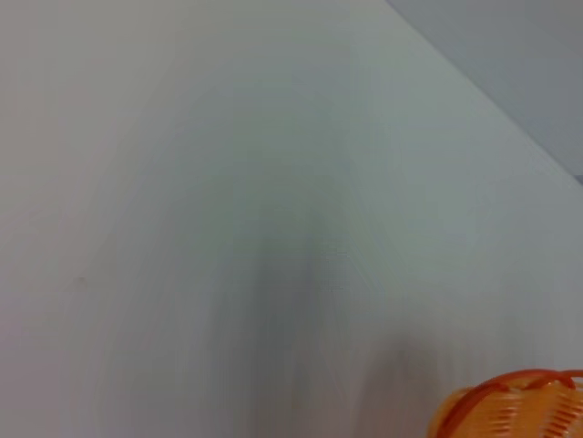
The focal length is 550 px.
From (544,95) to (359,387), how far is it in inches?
11.68

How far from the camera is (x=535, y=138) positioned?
43.6 centimetres

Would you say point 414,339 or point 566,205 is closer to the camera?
point 414,339

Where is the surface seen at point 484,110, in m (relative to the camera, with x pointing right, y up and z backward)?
(0.136, 0.076, -0.383)

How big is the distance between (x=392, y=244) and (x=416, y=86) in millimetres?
111

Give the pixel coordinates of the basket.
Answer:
(510,410)

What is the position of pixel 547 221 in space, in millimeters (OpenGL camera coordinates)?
(190, 0, -407)

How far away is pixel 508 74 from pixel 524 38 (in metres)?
0.035

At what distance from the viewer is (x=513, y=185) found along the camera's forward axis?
384mm

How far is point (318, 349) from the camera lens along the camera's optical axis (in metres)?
0.222

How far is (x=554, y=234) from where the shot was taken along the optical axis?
41.0cm

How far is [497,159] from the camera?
0.378 metres

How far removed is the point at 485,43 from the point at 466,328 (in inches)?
7.87

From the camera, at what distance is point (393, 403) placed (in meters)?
0.243

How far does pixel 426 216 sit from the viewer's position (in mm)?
296

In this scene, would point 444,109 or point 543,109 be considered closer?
point 444,109

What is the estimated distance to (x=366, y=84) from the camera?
11.65 inches
